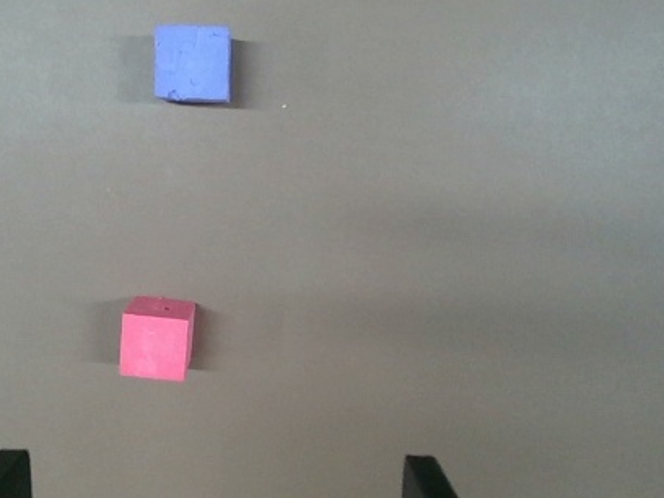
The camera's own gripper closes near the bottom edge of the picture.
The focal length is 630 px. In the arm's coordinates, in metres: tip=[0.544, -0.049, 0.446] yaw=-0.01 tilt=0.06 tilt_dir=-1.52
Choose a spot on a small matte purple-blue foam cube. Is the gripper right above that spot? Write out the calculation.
Small matte purple-blue foam cube: pixel (192, 54)
Where the gripper would land: (245, 248)
Gap right in the image ≈ -0.038 m
Gap up in the image ≈ 0.172 m
Image right, in the arm's axes = (cos(yaw), sin(yaw)) = (cos(-0.01), sin(-0.01)) = (1.000, -0.010)
Image up, in the arm's axes = (-sin(yaw), cos(yaw)) = (0.010, 1.000)
Move = gap right × image right + gap up × image up = -0.038 × (1.000, -0.010) + 0.172 × (0.010, 1.000) = (-0.036, 0.172) m
Goal = tip + move = (0.544, -0.049) + (-0.036, 0.172) = (0.508, 0.123) m
Length of the move = √((-0.036)² + 0.172²) = 0.176 m
Lined up (within 0.02 m)? 0.176 ≥ 0.02, so no
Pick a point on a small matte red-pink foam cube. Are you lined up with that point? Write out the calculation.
Small matte red-pink foam cube: pixel (157, 323)
Where the gripper would land: (245, 248)
Gap right in the image ≈ -0.079 m
Gap up in the image ≈ -0.058 m
Image right, in the arm's axes = (cos(yaw), sin(yaw)) = (cos(-0.01), sin(-0.01)) = (1.000, -0.010)
Image up, in the arm's axes = (-sin(yaw), cos(yaw)) = (0.010, 1.000)
Move = gap right × image right + gap up × image up = -0.079 × (1.000, -0.010) + (-0.058) × (0.010, 1.000) = (-0.080, -0.057) m
Goal = tip + move = (0.544, -0.049) + (-0.080, -0.057) = (0.464, -0.106) m
Length of the move = √((-0.080)² + (-0.057)²) = 0.098 m
Lined up (within 0.02 m)? 0.098 ≥ 0.02, so no
